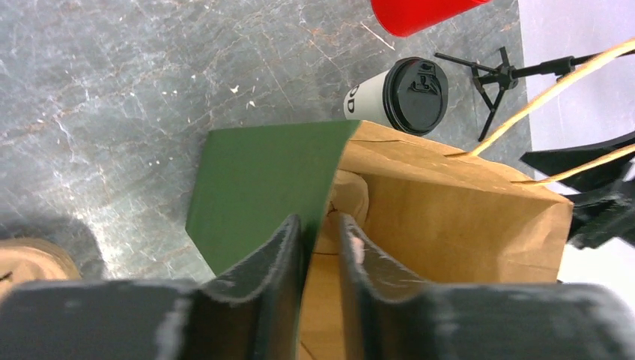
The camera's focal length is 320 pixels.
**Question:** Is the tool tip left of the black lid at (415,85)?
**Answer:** Yes

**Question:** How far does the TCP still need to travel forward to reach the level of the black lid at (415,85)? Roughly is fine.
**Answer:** I'd say 23 cm.

